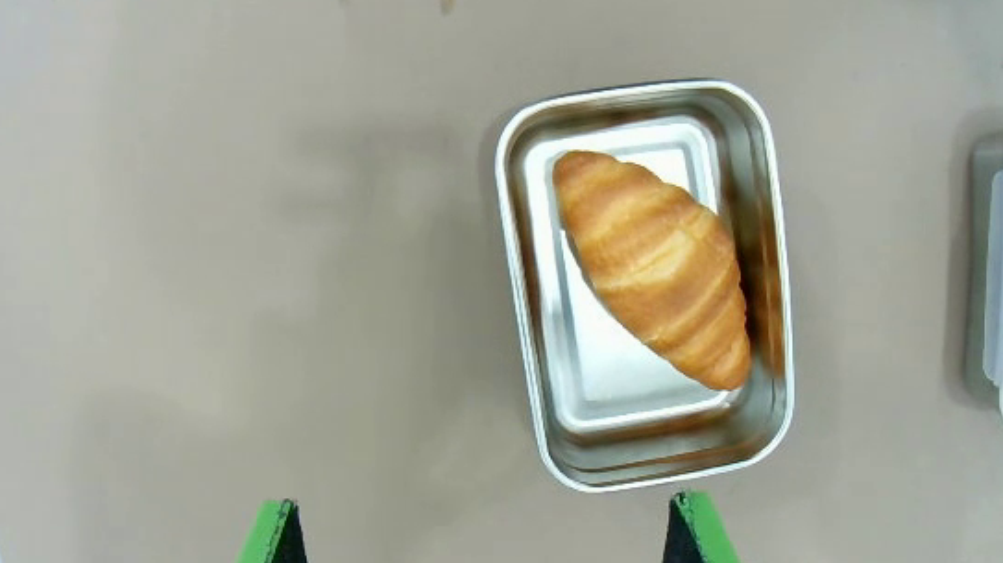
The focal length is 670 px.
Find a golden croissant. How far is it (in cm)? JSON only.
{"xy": [654, 253], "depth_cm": 29.3}
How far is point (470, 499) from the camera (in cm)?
37.8
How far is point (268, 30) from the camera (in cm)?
32.6
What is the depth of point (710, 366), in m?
0.318
